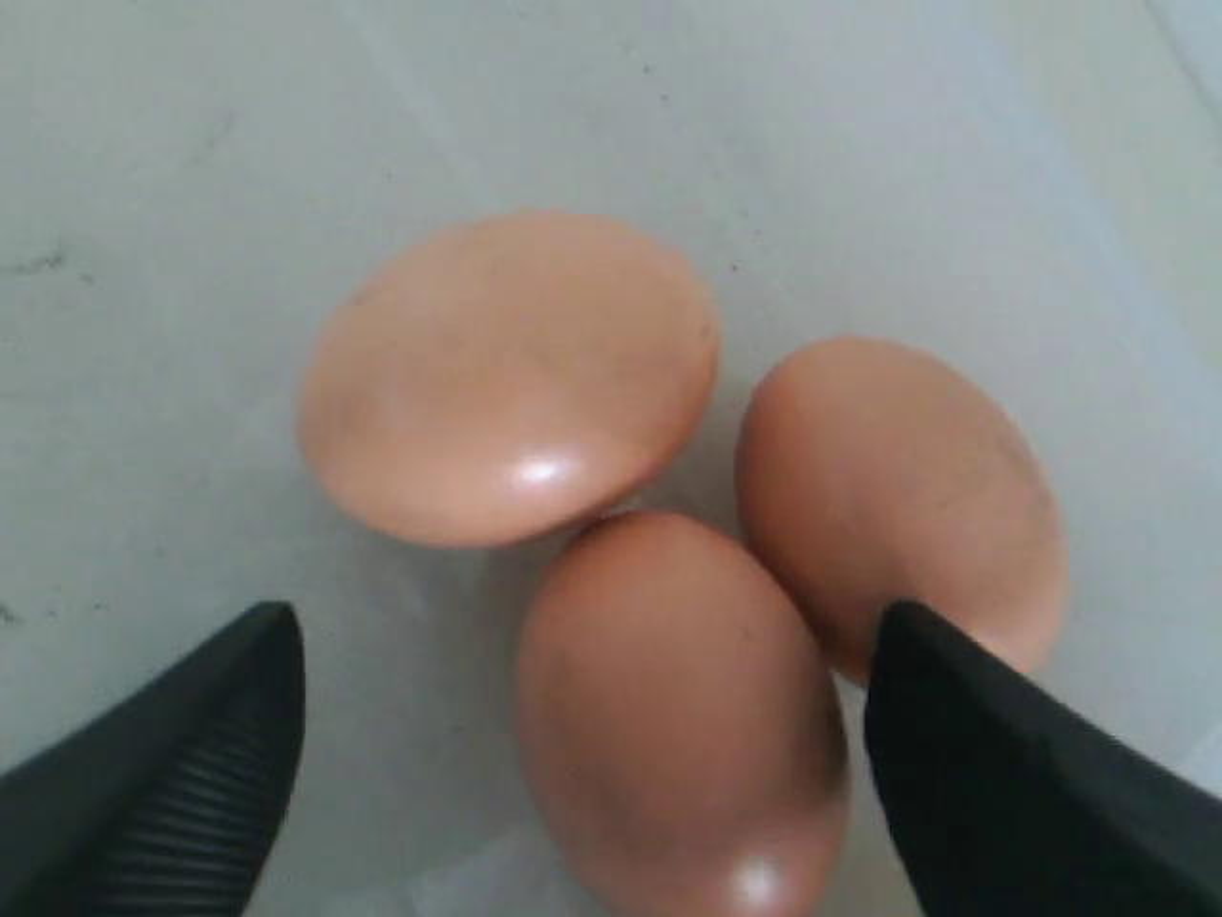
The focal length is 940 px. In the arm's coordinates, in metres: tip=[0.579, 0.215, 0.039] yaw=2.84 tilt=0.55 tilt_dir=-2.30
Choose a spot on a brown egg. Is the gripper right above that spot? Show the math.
Brown egg: pixel (520, 371)
Going straight down, the gripper lands at: (604, 669)
Error right in the picture: about -0.013 m
Error up in the picture: about 0.036 m
Picture right, in the arm's axes = (cos(yaw), sin(yaw)) = (cos(2.84), sin(2.84)) = (-0.955, 0.297)
Picture up, in the arm's axes = (-sin(yaw), cos(yaw)) = (-0.297, -0.955)
Move = error right * picture right + error up * picture up = -0.013 * (-0.955, 0.297) + 0.036 * (-0.297, -0.955) = (0.002, -0.038) m
Target = tip + move = (0.579, 0.215) + (0.002, -0.038) = (0.581, 0.177) m
Length of the move = sqrt(0.002^2 + (-0.038)^2) = 0.038 m
Lined up (within 0.02 m)? 0.038 >= 0.02, so no
